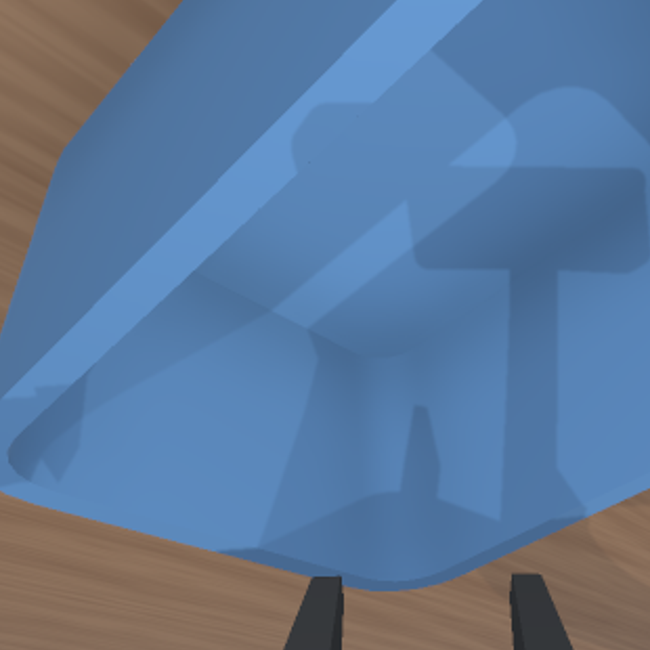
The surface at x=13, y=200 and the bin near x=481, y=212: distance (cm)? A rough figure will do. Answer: roughly 13 cm
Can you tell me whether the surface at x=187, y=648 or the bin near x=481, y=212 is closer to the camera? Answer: the bin near x=481, y=212
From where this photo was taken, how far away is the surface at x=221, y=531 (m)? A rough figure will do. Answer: roughly 0.20 m
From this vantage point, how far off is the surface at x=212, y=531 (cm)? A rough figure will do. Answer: roughly 20 cm
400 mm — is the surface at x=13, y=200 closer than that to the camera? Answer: yep
